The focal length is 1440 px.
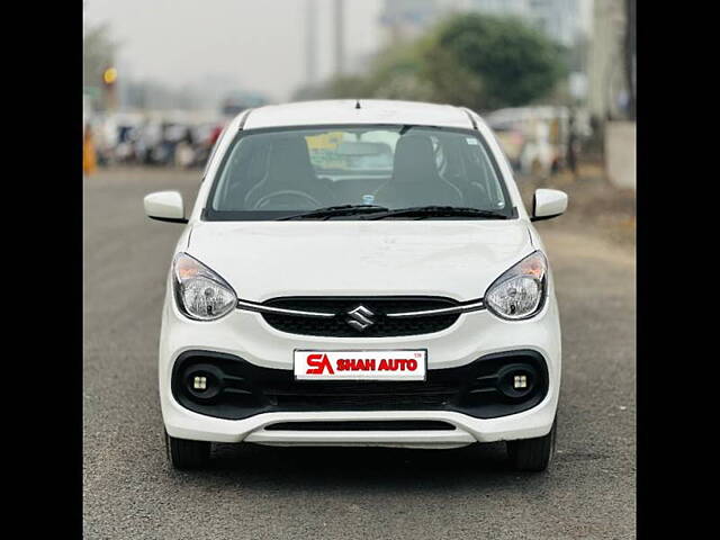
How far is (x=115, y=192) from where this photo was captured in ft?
99.8

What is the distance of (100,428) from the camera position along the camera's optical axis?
24.5 feet

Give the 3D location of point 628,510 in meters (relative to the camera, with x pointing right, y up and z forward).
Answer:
(1.09, -0.98, 5.87)

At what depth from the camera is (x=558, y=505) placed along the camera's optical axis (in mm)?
5926

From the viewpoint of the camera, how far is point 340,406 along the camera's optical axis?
231 inches

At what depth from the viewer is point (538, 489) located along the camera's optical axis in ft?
20.3

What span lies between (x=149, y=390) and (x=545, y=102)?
221 ft

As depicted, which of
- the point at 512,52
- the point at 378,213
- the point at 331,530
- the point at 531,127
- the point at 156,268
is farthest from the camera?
the point at 512,52

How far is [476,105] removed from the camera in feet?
167

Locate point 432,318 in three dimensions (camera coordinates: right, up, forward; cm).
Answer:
(30, -20, 592)

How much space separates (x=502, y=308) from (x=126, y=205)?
20.8 meters

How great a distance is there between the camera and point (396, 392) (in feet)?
19.3

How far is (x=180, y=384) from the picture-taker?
6035 mm

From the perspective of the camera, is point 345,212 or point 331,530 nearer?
point 331,530

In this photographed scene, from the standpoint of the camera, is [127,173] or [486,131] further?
[127,173]

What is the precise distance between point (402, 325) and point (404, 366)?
17cm

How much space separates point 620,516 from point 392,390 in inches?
41.2

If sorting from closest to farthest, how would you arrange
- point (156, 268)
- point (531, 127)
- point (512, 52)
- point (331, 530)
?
point (331, 530)
point (156, 268)
point (531, 127)
point (512, 52)

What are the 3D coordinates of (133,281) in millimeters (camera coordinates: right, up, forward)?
(-2245, -117, 14242)

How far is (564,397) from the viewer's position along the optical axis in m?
8.27

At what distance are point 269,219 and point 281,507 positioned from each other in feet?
4.88

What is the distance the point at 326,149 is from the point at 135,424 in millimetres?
1756
